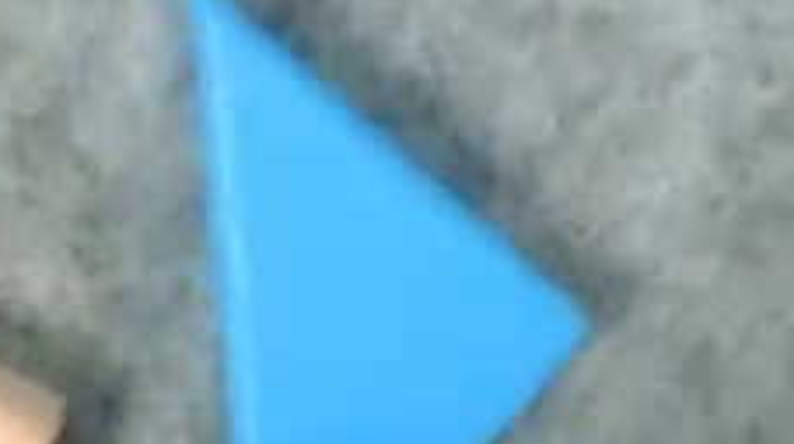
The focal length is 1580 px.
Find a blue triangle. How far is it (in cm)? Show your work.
Position in the image: (362, 316)
Endpoints: (222, 332), (574, 302)
Size in the image = √((574 - 222)² + (332 - 302)²) = 353 px
True size ≈ 2.4 cm
Depth = focal length × true size / size in the image = 1580 × 2.4 / 353 = 10.7 cm
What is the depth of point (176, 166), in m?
0.11
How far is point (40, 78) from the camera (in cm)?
10.7
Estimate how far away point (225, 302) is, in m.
0.11
